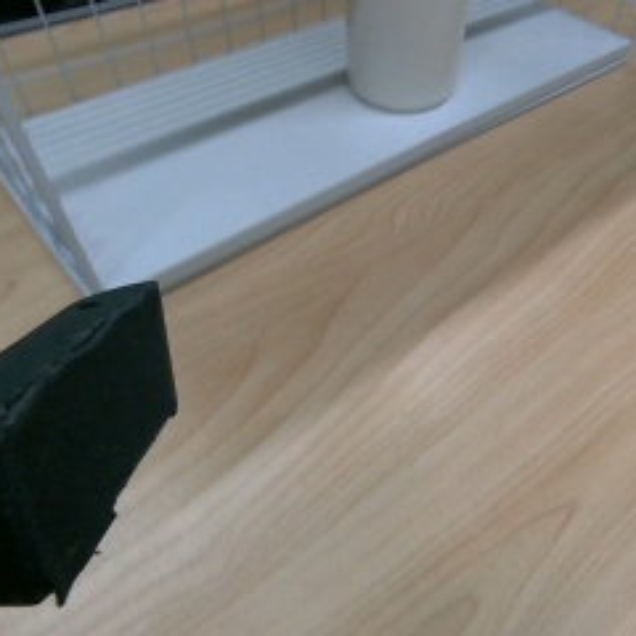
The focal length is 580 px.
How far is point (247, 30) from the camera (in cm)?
42.0
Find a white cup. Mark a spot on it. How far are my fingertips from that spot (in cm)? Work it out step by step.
Where the fingertips would meet: pixel (454, 328), depth: about 11.2 cm
White cup: pixel (404, 51), depth: about 30.3 cm
Ahead = object depth - fingertip depth = 30.3 - 11.2 = 19.1 cm
Right of the fingertips: about -0.9 cm
Down from the fingertips: about -14.3 cm
Distance = sqrt(ahead^2 + right^2 + down^2) = sqrt(19.1^2 + (-0.9)^2 + (-14.3)^2) = 23.9 cm
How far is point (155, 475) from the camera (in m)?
0.20
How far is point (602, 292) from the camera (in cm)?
27.4
